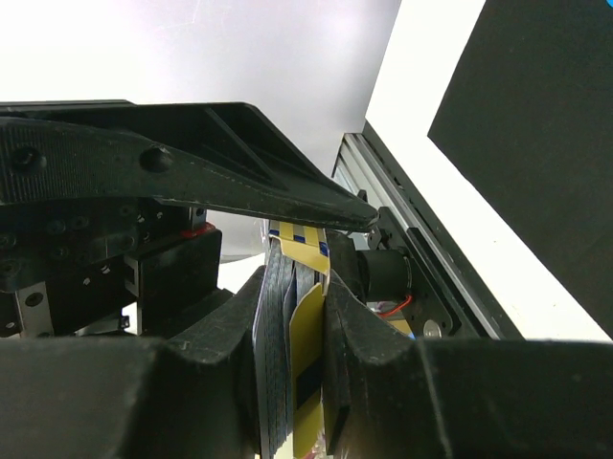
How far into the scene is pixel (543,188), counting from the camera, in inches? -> about 11 in
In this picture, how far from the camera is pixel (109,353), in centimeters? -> about 3 cm
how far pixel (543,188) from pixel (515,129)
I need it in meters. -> about 0.06 m
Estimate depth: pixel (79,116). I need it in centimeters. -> about 12 cm
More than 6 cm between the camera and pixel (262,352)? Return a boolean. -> true
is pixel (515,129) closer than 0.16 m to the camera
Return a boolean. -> false
